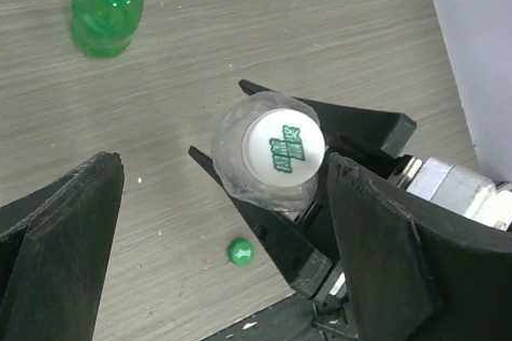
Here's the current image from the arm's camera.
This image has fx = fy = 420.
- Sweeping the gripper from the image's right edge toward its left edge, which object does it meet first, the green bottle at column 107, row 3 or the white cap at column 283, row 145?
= the white cap
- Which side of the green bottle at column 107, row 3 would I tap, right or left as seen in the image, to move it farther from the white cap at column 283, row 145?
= right
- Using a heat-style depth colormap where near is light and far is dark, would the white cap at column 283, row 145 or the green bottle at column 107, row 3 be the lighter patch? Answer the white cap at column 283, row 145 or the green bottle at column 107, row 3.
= the white cap
